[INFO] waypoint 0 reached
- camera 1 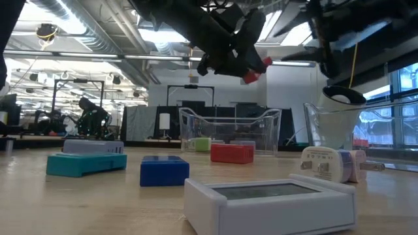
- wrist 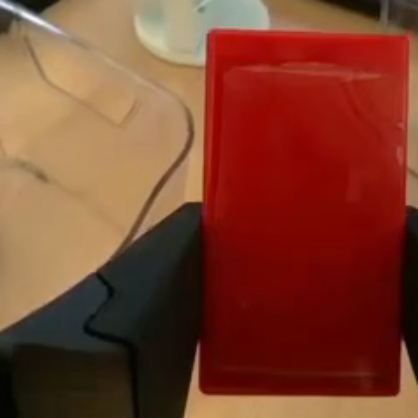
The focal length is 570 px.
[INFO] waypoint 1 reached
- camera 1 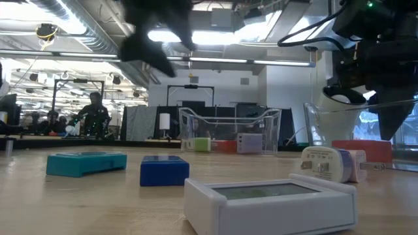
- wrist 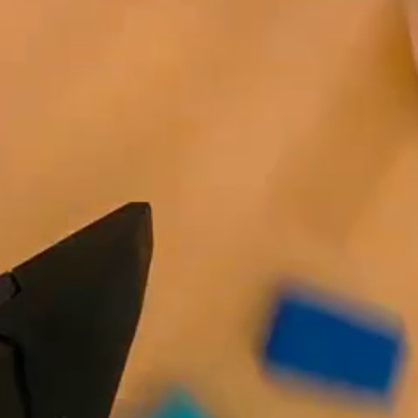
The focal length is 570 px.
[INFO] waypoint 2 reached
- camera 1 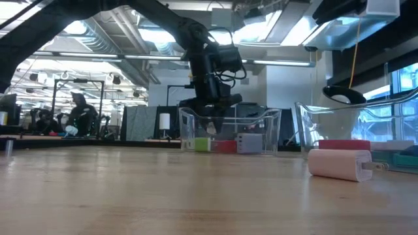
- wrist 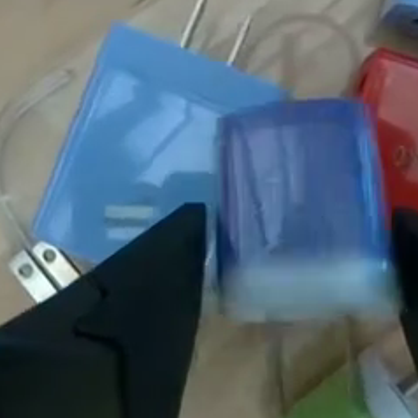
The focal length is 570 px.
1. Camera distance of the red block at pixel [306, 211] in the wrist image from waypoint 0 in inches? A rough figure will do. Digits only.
4
